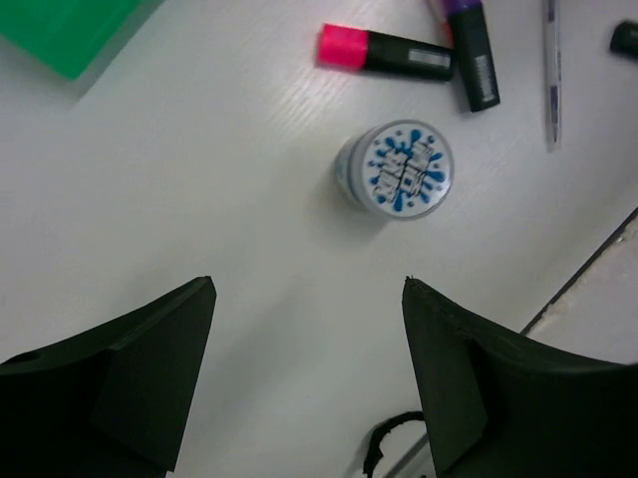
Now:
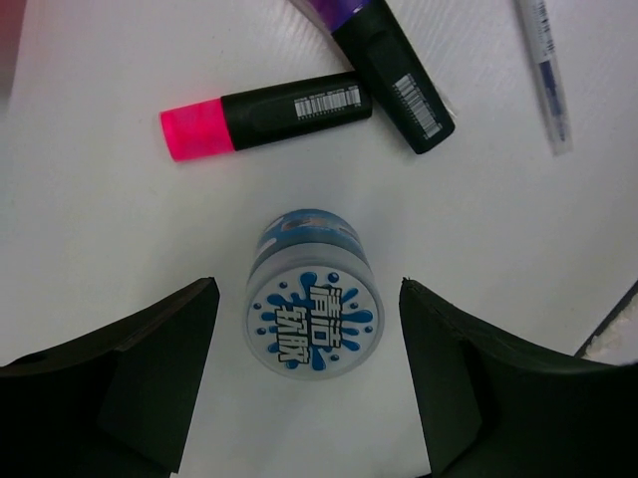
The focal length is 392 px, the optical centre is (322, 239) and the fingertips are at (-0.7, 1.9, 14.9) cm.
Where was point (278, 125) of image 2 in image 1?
[397, 61]
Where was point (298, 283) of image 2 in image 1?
[408, 134]
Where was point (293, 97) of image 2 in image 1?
[410, 46]
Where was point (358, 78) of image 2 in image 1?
[451, 51]
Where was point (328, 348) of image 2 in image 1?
[409, 194]
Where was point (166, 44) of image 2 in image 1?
out of view
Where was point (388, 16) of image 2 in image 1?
[483, 17]
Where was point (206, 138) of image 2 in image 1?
[348, 54]
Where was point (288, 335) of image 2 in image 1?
[388, 174]
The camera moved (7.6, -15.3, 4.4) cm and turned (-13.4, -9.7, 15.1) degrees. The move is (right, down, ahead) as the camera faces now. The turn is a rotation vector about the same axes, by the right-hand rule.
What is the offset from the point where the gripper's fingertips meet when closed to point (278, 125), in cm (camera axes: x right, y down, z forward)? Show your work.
In image 1: (397, 61)
Lens distortion: small
Without the rotation = (397, 61) rotated by (13.4, 9.7, -15.1) degrees = (412, -103)
Shift in y = -103 - 125 = -228 px
Pixels from centre = -103 - 239 = -342 px
Depth = (focal length × move down - pixels from centre × move ahead) / shift = (392 × (-15.3) - (-342) × 4.4) / (-228) = (-5997.6 - (-1504.8)) / (-228) = -4492.8 / (-228) = 19.7 cm
Right of the camera = (x - centre x) × depth / focal length = (278 - 322) × 19.7 / 392 = -2.2 cm
Down from the camera = (y - centre y) × depth / focal length = (125 - 239) × 19.7 / 392 = -5.7 cm
From the fingertips = (right, down, depth) - fingertips = (-2.2, -5.7, 19.7) - (-0.7, 1.9, 14.9) = (-1.5, -7.6, 4.8) cm
Is that point where the fingertips would close? no
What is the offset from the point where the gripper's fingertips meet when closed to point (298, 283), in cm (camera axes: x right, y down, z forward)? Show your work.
In image 1: (408, 134)
Lens distortion: small
Without the rotation = (408, 134) rotated by (13.4, 9.7, -15.1) degrees = (445, -13)
Shift in y = -13 - 283 = -296 px
Pixels from centre = -13 - 239 = -252 px
Depth = (focal length × move down - pixels from centre × move ahead) / shift = (392 × (-15.3) - (-252) × 4.4) / (-296) = (-5997.6 - (-1108.8)) / (-296) = -4888.8 / (-296) = 16.5 cm
Right of the camera = (x - centre x) × depth / focal length = (298 - 322) × 16.5 / 392 = -1.0 cm
Down from the camera = (y - centre y) × depth / focal length = (283 - 239) × 16.5 / 392 = 1.9 cm
From the fingertips = (right, down, depth) - fingertips = (-1.0, 1.9, 16.5) - (-0.7, 1.9, 14.9) = (-0.3, 0.0, 1.6) cm
Is that point where the fingertips would close? maybe
